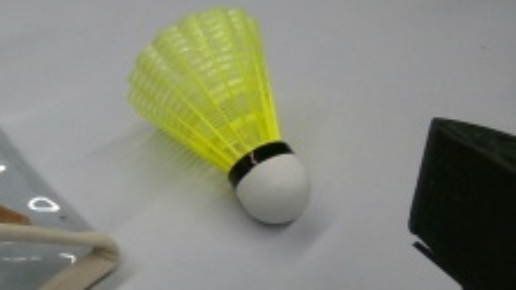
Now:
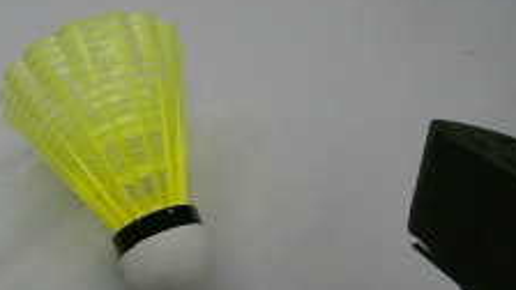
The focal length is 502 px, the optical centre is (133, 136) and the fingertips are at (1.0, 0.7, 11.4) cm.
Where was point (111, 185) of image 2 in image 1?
[227, 130]
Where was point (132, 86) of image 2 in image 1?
[236, 58]
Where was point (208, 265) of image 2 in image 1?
[306, 184]
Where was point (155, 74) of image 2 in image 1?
[250, 51]
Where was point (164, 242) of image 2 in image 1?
[269, 166]
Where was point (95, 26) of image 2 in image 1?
[206, 17]
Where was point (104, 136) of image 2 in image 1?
[220, 94]
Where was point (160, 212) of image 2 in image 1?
[263, 147]
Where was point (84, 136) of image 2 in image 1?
[204, 95]
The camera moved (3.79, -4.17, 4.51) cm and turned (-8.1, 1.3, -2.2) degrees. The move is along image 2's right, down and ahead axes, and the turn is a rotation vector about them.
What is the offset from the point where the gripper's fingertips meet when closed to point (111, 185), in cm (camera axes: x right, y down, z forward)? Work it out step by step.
Same point in image 1: (227, 130)
Lens distortion: small
Without the rotation = (227, 130) rotated by (8.1, -1.3, 2.2) degrees = (218, 62)
Disparity in y = 62 - 185 = -123 px
Pixels from centre = 62 - 136 = -74 px
Depth = (focal length * move down - pixels from centre * move ahead) / disparity = (502 * (-4.17) - (-74) * 4.51) / (-123) = (-2093.34 - (-333.74)) / (-123) = -1759.6 / (-123) = 14.3 cm
Right of the camera = (x - centre x) * depth / focal length = (111 - 133) * 14.3 / 502 = -0.6 cm
Down from the camera = (y - centre y) * depth / focal length = (185 - 136) * 14.3 / 502 = 1.4 cm
From the fingertips = (right, down, depth) - fingertips = (-0.6, 1.4, 14.3) - (1.0, 0.7, 11.4) = (-1.6, 0.7, 2.9) cm
Between the fingers? no
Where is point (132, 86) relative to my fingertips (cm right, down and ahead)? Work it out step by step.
Same point in image 1: (236, 58)
Lens distortion: small
Without the rotation = (236, 58) rotated by (8.1, -1.3, 2.2) degrees = (232, -12)
Disparity in x = 232 - 132 = 100 px
Pixels from centre = 232 - 133 = 99 px
Depth = (focal length * move right - pixels from centre * move ahead) / disparity = (502 * 3.79 - 99 * 4.51) / 100 = (1902.58 - 446.49) / 100 = 1456.09 / 100 = 14.6 cm
Right of the camera = (x - centre x) * depth / focal length = (132 - 133) * 14.6 / 502 = 0.0 cm
Down from the camera = (y - centre y) * depth / focal length = (86 - 136) * 14.6 / 502 = -1.5 cm
From the fingertips = (right, down, depth) - fingertips = (0.0, -1.5, 14.6) - (1.0, 0.7, 11.4) = (-1.0, -2.2, 3.2) cm
Between the fingers? no
